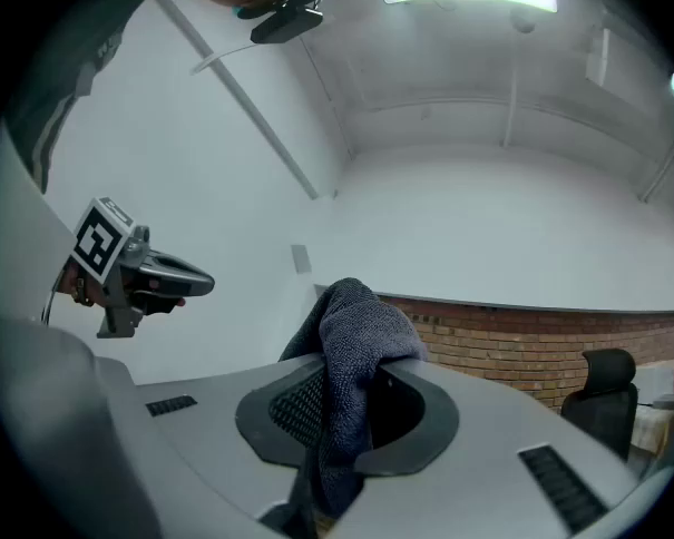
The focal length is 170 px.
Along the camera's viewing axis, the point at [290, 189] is 121.9 cm out.
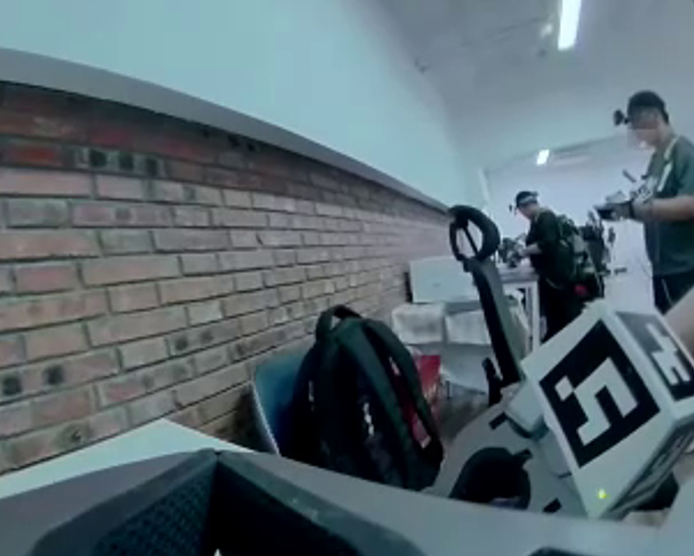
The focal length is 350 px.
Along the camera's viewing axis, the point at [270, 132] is 92.2 cm out.
